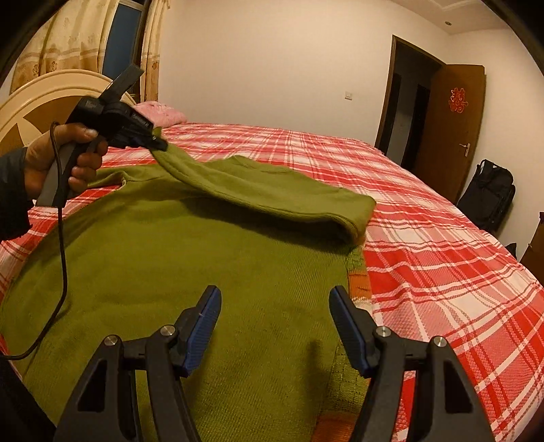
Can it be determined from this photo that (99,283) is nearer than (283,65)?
Yes

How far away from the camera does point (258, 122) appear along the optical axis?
1.937m

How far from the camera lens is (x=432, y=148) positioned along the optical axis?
1916mm

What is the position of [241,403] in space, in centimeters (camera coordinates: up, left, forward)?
(-9.8, 1.9, 9.1)

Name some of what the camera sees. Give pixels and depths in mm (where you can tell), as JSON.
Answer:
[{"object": "sleeve", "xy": [272, 201], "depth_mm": 254}, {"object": "cable", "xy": [62, 255]}]

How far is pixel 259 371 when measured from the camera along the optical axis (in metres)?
0.110

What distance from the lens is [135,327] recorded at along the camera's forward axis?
0.121 m

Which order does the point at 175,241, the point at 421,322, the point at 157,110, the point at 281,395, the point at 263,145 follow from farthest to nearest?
the point at 157,110 → the point at 263,145 → the point at 175,241 → the point at 421,322 → the point at 281,395

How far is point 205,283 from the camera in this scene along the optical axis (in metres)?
0.164

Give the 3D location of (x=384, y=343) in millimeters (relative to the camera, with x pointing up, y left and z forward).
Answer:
(-44, -44, 66)

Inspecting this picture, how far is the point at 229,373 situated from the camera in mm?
106

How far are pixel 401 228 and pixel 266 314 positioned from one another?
26.3cm

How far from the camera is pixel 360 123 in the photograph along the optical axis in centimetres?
197.2

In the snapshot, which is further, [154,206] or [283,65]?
[283,65]

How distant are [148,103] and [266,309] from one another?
1.721 m

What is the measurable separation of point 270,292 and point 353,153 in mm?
819

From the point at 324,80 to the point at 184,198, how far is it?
2213mm

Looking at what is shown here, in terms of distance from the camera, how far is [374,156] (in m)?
0.826
